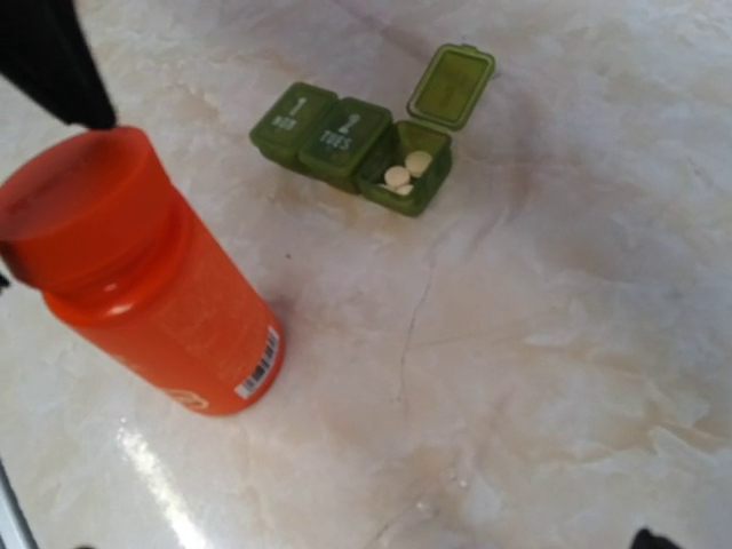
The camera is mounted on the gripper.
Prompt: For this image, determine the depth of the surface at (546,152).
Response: around 9.9 in

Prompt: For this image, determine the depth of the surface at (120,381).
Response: around 9.5 in

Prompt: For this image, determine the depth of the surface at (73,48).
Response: around 5.1 in

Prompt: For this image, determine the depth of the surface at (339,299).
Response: around 9.4 in

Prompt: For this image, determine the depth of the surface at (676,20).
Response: around 11.0 in

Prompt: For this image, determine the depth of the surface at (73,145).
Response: around 6.0 in

